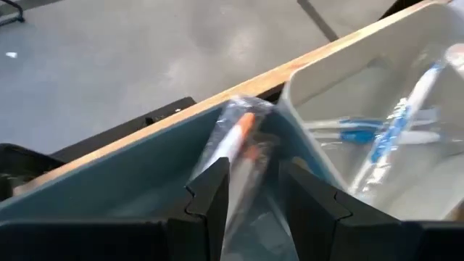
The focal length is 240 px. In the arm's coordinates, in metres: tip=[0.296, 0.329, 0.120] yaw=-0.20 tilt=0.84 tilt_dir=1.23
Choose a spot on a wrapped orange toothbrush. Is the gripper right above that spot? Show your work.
Wrapped orange toothbrush: at (235, 148)
Going straight down, the gripper lands at: (238, 195)
Offset right in the picture ≈ -0.005 m
Offset up in the picture ≈ 0.025 m
Picture right, in the arm's axes = (cos(yaw), sin(yaw)) = (cos(-0.20), sin(-0.20)) = (0.980, -0.199)
Picture up, in the arm's axes = (-sin(yaw), cos(yaw)) = (0.199, 0.980)
Move = offset right × picture right + offset up × picture up = -0.005 × (0.980, -0.199) + 0.025 × (0.199, 0.980) = (0.000, 0.025) m
Goal = tip + move = (0.296, 0.329) + (0.000, 0.025) = (0.296, 0.354) m
Distance to move = √(0.000² + 0.025²) = 0.025 m
Lined up (within 0.02 m)? 0.025 ≥ 0.02, so no
